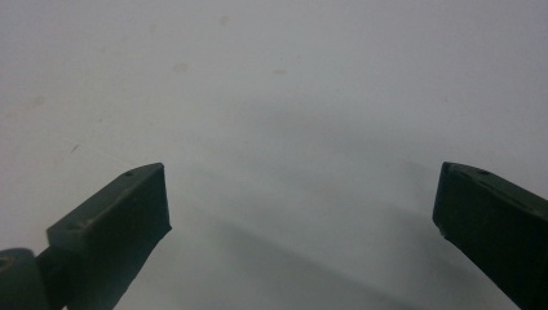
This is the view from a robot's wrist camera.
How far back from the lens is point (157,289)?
4.3 in or so.

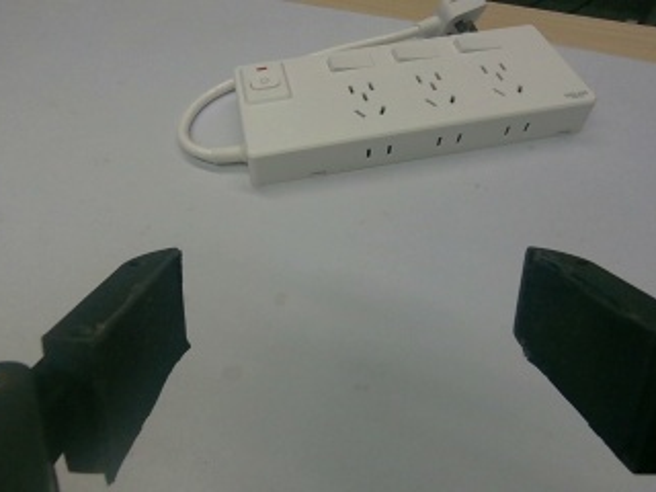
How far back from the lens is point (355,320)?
8.5 in or so.

